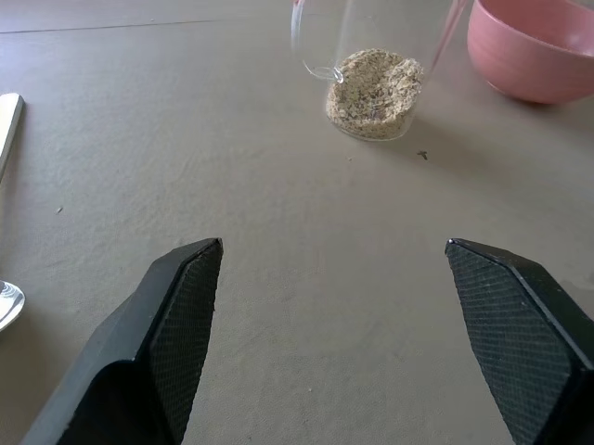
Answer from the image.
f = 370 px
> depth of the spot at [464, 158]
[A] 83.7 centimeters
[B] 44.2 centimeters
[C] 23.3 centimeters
C
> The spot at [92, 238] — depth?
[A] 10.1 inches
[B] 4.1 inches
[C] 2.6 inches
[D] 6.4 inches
D
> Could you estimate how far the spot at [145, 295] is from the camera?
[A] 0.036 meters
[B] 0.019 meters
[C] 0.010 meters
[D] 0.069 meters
D
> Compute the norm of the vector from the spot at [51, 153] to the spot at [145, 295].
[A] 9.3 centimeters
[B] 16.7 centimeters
B
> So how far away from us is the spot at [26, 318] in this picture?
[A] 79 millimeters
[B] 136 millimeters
B
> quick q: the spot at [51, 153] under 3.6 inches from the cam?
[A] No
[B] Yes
A
